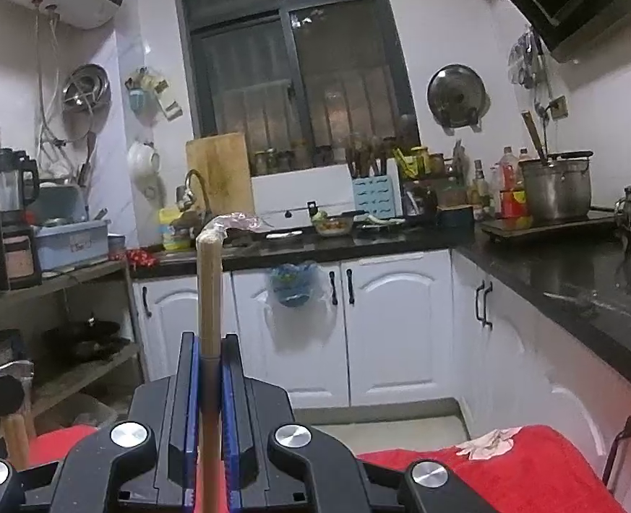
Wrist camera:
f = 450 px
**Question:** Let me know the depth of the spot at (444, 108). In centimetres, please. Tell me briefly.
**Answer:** 199 cm.

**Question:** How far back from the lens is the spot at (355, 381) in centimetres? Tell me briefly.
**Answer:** 169 cm from the camera.

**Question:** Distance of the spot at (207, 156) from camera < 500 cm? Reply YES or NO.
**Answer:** YES

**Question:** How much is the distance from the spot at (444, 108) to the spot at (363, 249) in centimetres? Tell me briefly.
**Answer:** The distance is about 90 cm.

